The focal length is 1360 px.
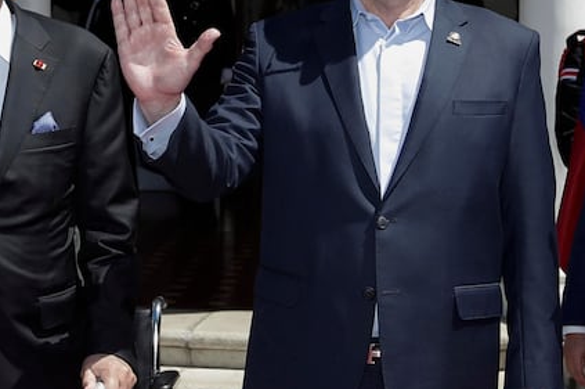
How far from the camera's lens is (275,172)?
10.2 feet

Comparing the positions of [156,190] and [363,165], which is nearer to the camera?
[363,165]

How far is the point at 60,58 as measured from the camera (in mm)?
3196

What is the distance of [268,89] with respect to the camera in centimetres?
311

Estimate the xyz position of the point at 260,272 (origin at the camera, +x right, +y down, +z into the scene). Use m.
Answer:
(-0.07, 0.18, 3.17)

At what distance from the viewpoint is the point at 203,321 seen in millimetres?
6740

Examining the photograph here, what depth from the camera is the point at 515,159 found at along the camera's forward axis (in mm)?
3108

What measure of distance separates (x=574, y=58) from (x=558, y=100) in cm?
21

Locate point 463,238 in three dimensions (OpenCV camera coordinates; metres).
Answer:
(0.38, 0.10, 3.06)

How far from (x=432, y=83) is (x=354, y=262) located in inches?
17.0

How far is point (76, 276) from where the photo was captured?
327 cm

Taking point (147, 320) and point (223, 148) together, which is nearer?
point (223, 148)

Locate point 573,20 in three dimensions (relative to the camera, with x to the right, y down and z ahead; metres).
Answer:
(1.24, -0.77, 6.13)

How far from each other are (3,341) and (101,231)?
0.34 m

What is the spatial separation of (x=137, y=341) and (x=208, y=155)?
947 mm

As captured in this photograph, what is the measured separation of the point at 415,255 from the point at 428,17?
1.86 feet

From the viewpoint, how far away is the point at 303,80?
3.10 m

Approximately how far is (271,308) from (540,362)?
0.61 meters

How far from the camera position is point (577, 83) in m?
5.66

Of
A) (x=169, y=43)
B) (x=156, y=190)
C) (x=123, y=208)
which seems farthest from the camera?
(x=156, y=190)

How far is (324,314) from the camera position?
10.1 ft

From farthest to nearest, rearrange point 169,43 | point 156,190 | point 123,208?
point 156,190 → point 123,208 → point 169,43
